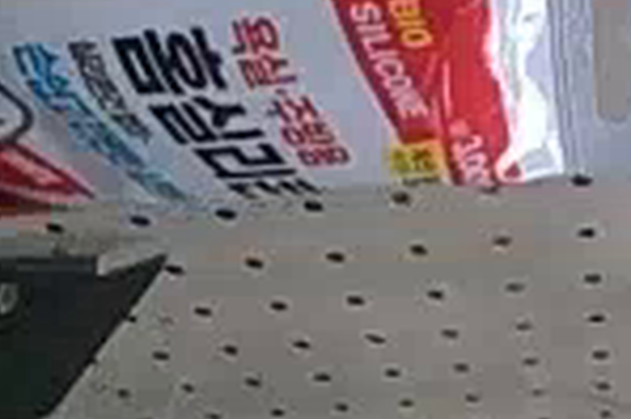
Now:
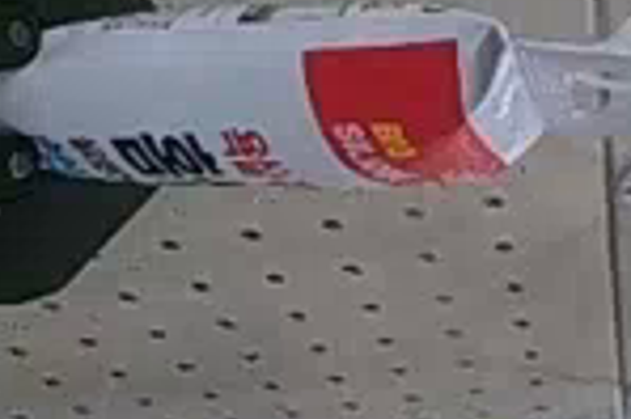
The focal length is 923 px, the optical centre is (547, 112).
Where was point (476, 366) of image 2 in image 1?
[547, 395]
